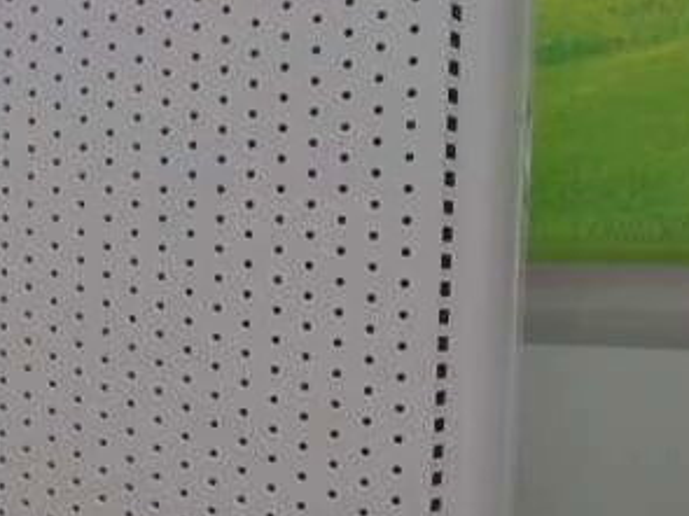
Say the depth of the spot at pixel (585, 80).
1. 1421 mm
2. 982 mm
2. 982 mm

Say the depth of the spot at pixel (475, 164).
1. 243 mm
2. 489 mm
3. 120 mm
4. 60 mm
2. 489 mm

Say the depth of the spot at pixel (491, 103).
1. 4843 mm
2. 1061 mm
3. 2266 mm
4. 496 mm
4. 496 mm

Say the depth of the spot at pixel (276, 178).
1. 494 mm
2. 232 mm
1. 494 mm

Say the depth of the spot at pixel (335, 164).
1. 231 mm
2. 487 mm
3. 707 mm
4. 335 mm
2. 487 mm

